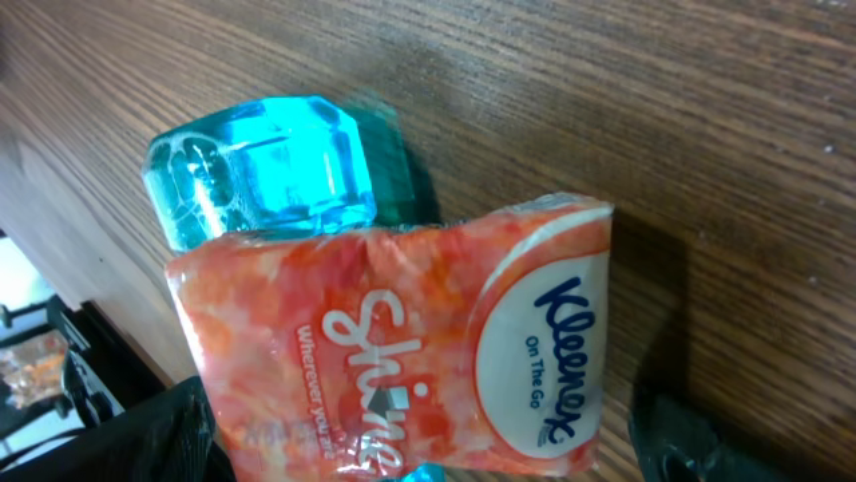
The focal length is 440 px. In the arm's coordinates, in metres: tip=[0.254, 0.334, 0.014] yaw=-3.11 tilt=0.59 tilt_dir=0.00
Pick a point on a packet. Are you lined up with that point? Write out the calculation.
Packet: at (399, 348)
Where the gripper would land: (423, 398)
Error right in the picture ≈ 0.006 m (as if seen from straight overhead; perspective puts the point's pixel left of the landing spot)
Error up in the picture ≈ 0.026 m
Picture right, in the arm's axes = (cos(yaw), sin(yaw)) = (cos(-3.11), sin(-3.11)) = (-1.000, -0.032)
Picture up, in the arm's axes = (-sin(yaw), cos(yaw)) = (0.032, -1.000)
Move = error right × picture right + error up × picture up = 0.006 × (-1.000, -0.032) + 0.026 × (0.032, -1.000) = (-0.005, -0.026) m
New position = tip + move = (0.254, 0.334) + (-0.005, -0.026) = (0.249, 0.308) m
Distance to move = √((-0.005)² + (-0.026)²) = 0.026 m
Lined up (within 0.02 m)? 0.026 ≥ 0.02, so no
